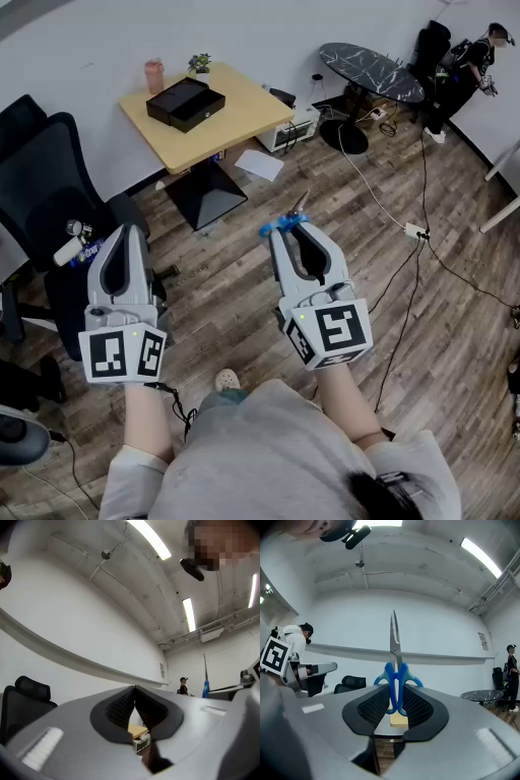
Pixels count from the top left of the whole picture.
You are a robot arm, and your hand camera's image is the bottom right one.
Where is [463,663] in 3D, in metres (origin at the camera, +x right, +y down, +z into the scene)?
(1.591, 0.312, 1.237)

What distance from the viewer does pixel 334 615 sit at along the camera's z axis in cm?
138.6

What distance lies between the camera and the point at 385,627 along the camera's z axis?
128.1 cm

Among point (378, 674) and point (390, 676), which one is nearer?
point (390, 676)

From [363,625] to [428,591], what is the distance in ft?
5.889

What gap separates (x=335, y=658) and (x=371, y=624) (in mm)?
925

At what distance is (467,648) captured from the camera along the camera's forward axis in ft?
3.865

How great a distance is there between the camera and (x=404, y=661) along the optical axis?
4.163 ft

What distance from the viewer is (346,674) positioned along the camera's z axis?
119.4 cm

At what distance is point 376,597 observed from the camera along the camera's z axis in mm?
1527

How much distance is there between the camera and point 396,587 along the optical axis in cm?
157.7

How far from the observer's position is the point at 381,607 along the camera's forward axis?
1428 mm

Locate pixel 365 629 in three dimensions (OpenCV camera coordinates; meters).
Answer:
(-0.426, -0.350, 1.269)

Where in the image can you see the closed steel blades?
[395, 639]

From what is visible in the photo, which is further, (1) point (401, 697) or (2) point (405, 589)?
(2) point (405, 589)

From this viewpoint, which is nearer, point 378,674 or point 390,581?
point 378,674

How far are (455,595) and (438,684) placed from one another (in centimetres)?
222.3

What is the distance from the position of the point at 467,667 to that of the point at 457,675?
1.314 ft
